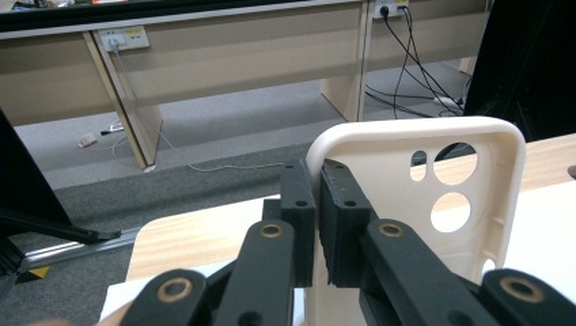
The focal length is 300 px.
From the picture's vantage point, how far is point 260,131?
1.84 m

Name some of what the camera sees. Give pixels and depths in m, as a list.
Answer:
- phone case [415,197]: 0.125 m

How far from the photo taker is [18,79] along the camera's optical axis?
3.829 feet

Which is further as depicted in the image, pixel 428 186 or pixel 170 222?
pixel 170 222

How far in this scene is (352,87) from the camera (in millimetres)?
1670

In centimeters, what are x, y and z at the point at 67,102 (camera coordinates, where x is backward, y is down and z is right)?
(-126.8, -26.9, -95.8)

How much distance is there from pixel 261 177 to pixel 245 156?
21.3 cm

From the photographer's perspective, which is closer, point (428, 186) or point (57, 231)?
point (428, 186)

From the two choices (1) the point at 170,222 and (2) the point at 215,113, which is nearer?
(1) the point at 170,222

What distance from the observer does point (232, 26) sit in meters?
1.34

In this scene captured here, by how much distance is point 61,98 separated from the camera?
125.3 centimetres

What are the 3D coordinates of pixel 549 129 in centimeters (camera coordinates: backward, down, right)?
(-123.3, -14.7, 110.5)

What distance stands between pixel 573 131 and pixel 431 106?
0.78 meters

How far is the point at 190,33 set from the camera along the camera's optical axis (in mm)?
1306

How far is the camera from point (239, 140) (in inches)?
69.37

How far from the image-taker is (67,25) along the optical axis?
75.8 centimetres

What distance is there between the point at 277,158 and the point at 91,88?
90.7 cm

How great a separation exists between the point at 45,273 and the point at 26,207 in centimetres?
27.1
